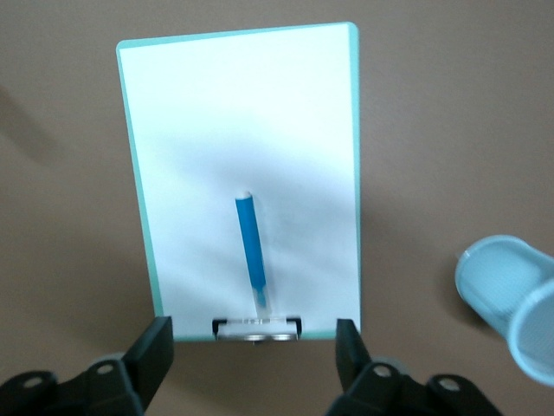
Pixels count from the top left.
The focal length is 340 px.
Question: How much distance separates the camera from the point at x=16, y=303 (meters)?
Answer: ~0.375 m

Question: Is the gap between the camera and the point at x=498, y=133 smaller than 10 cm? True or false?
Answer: False

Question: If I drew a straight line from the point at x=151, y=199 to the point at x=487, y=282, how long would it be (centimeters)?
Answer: ~32.6 cm

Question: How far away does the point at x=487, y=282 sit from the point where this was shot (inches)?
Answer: ~11.6 in

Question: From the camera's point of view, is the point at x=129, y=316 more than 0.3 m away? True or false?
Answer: True

